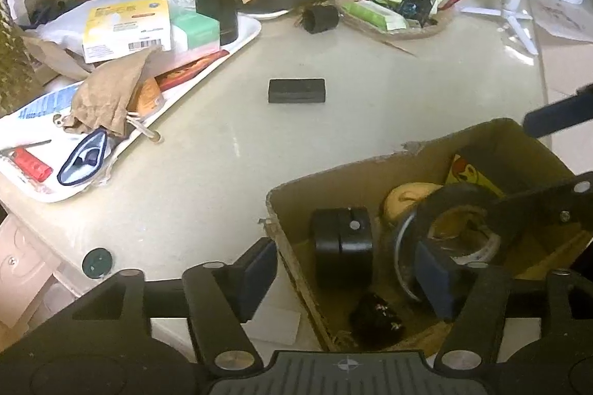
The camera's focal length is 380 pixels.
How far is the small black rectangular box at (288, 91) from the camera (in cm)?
45.3
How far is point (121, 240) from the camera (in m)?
0.295
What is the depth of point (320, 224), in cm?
25.3
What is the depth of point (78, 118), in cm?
30.4
